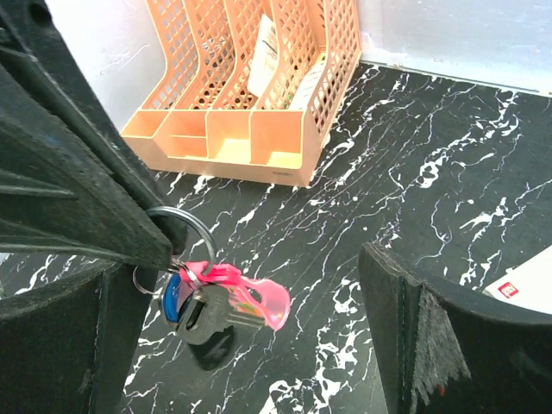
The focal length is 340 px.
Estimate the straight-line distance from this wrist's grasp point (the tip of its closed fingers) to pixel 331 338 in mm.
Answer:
255

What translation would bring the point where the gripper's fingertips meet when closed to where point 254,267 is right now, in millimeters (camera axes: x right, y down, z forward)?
(-20, 58, 295)

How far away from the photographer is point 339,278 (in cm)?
39.9

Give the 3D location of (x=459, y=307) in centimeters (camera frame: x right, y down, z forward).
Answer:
(4.1, 2.2, 7.5)

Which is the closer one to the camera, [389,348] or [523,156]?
[389,348]

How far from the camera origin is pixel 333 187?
475 millimetres

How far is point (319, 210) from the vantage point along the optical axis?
461 mm

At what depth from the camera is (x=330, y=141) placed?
0.526 metres

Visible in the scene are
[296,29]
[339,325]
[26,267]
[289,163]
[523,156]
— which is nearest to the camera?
[339,325]

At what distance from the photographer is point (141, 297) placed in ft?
0.417

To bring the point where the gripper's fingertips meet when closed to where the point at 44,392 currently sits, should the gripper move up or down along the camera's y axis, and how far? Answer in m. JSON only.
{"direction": "down", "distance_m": 0.023}

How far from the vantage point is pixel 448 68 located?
0.525 meters

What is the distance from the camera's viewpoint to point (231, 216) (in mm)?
508

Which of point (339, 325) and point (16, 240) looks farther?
point (339, 325)

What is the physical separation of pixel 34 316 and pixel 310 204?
415 millimetres

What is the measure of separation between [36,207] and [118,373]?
0.059 m

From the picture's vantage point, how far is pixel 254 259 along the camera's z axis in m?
0.452

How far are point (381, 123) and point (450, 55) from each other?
0.154 m

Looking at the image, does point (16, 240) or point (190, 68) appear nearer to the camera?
point (16, 240)

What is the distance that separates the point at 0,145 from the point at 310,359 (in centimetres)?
33.9

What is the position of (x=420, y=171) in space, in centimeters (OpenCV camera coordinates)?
(18.9, -5.1, 44.4)

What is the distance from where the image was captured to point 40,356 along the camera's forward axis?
2.78 inches

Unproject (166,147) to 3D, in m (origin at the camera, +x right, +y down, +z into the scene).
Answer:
(-0.182, -0.103, 0.561)

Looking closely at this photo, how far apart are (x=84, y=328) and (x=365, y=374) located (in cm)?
31.2

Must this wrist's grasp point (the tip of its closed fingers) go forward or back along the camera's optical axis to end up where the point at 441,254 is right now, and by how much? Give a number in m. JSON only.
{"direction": "forward", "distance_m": 0.226}

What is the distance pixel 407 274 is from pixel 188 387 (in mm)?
365

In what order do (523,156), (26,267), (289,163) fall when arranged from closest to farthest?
(523,156) < (289,163) < (26,267)
